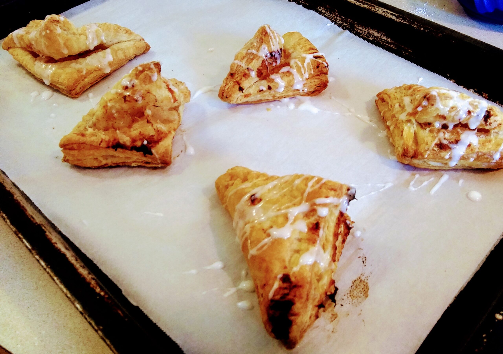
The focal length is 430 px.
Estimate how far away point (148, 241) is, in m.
0.296
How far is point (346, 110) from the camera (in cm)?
38.1
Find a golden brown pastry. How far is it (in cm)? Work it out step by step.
Position in the image: (288, 242)
Opposite edges: (276, 177), (301, 338)
Apparent span = sqrt((301 - 276)^2 + (338 - 177)^2) = 163 px
True span: about 10.5 cm
Depth = focal length * true span / apparent span = 430 * 10.5 / 163 = 27.7 cm
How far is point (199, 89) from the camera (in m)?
0.399
